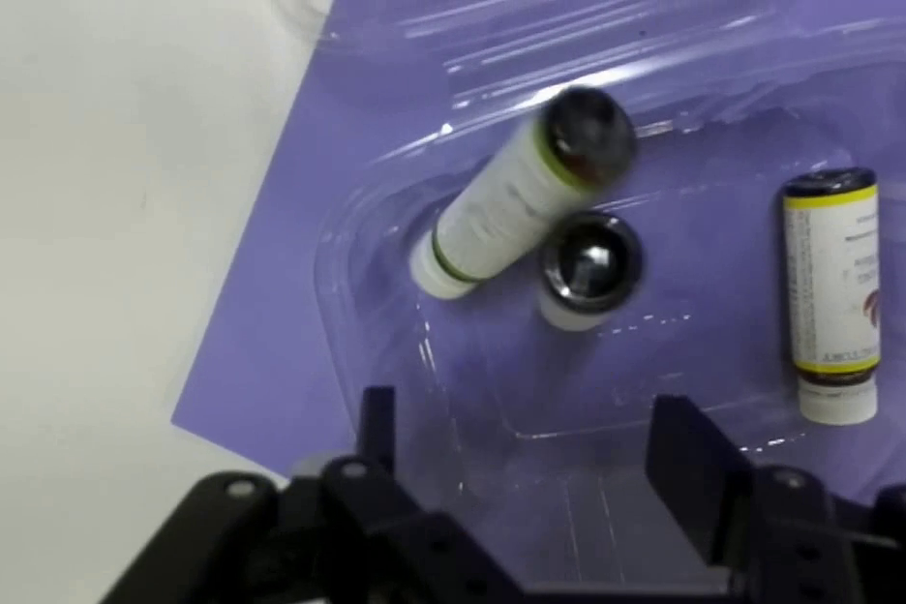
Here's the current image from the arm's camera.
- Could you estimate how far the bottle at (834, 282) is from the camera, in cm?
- 21.2 cm
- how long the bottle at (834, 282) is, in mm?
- 82 mm
